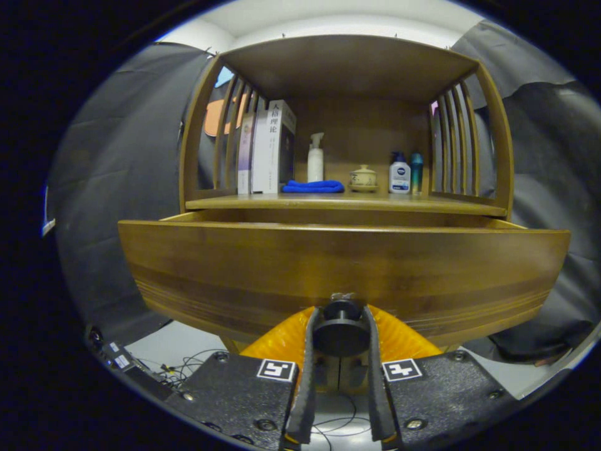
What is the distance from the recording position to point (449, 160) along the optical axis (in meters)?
0.404

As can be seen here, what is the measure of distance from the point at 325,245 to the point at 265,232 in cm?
4.1

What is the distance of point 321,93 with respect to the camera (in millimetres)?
543

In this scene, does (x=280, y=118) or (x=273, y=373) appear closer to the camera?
(x=273, y=373)

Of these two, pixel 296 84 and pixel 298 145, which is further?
pixel 298 145

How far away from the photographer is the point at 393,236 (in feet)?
0.385

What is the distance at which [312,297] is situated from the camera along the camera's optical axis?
0.140 meters

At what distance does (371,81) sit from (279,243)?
0.598 metres

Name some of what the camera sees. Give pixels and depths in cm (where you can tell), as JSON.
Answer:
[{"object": "countertop", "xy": [345, 202]}, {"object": "drawer", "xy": [339, 269], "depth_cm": 13.1}, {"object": "blue cloth", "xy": [313, 186], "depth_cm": 52.7}]

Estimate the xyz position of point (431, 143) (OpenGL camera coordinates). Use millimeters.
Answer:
(402, 318, -515)

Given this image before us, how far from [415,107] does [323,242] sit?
73.5cm

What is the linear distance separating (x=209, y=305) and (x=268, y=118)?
1.697 ft

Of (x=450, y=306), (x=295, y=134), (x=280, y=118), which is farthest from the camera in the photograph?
(x=295, y=134)

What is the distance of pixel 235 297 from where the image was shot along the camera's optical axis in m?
0.157

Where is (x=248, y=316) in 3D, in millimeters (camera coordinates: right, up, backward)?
(-49, -87, -158)

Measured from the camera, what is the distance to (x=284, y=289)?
14.4 centimetres

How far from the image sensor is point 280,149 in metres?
0.504

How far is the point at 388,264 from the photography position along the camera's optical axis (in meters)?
0.123
